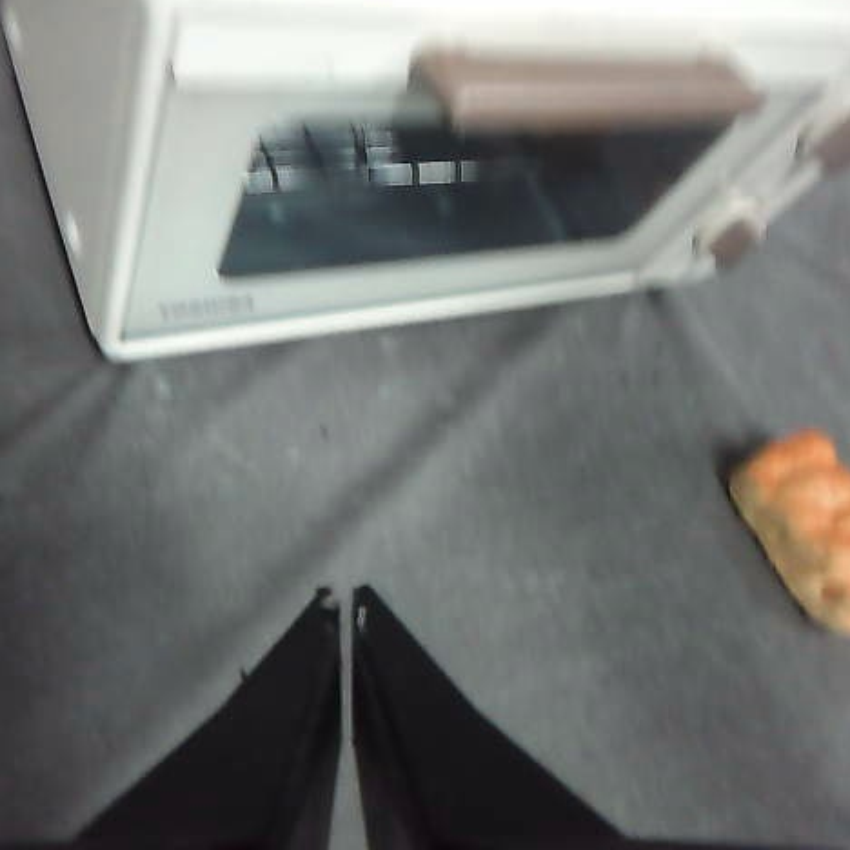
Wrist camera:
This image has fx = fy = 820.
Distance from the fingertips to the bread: 36.5 cm.
